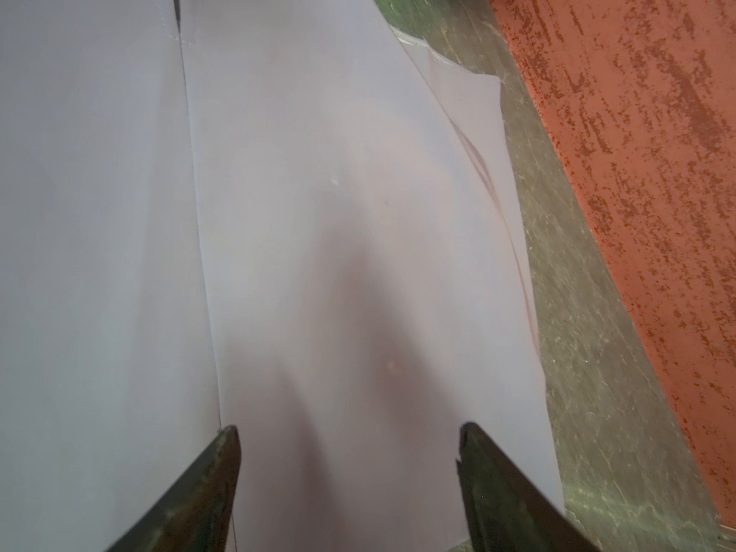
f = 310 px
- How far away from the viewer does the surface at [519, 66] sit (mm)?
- 459 millimetres.
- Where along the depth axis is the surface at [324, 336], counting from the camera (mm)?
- 194 millimetres.
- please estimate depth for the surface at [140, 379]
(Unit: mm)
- 139 millimetres.
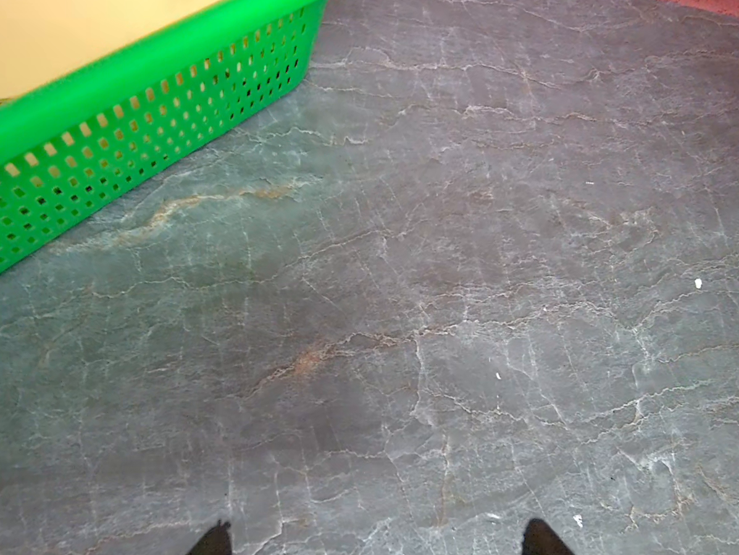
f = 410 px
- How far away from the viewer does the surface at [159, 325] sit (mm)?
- 216 millimetres.
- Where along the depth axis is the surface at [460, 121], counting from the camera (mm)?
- 305 millimetres.
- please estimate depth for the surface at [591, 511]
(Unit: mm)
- 214 millimetres.
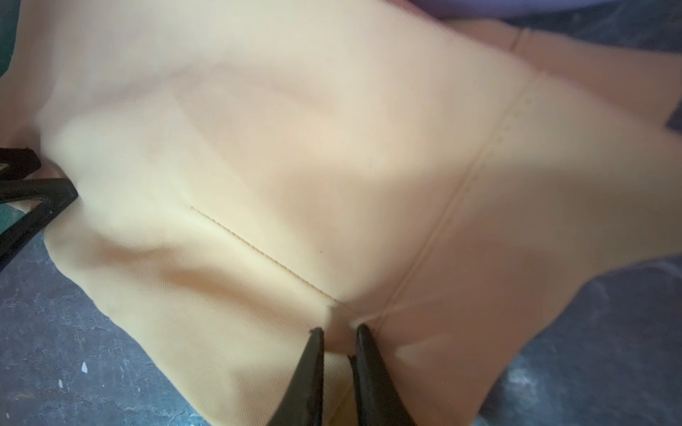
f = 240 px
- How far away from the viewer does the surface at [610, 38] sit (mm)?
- 69 millimetres.
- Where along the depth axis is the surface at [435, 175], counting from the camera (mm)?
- 80 millimetres.
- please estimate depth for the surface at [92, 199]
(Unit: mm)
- 146 millimetres.
